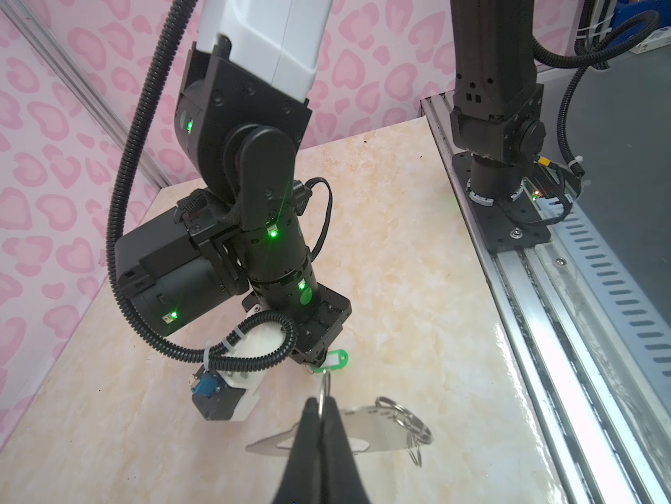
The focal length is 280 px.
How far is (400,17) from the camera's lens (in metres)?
0.554

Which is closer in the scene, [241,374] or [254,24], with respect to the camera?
[254,24]

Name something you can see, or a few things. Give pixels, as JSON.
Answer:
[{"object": "keyring", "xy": [334, 361]}]

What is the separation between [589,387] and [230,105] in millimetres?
366

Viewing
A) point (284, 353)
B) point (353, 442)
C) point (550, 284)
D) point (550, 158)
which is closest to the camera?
point (284, 353)

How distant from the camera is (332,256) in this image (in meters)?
0.447

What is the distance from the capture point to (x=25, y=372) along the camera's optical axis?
45.0 cm

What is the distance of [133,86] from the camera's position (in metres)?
0.621

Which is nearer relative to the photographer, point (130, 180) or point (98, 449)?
point (130, 180)

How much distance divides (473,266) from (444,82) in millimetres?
457

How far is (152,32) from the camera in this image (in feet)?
1.812

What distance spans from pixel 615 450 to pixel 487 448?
0.096 meters

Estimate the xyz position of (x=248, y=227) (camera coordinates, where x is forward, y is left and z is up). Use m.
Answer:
(0.173, 0.055, 0.014)

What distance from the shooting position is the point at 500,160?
33.4cm

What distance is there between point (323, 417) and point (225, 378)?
0.568ft

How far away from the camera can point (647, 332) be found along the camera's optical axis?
286 millimetres

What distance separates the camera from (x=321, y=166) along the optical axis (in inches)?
23.83

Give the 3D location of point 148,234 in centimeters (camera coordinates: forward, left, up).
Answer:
(17.4, 12.0, 1.1)
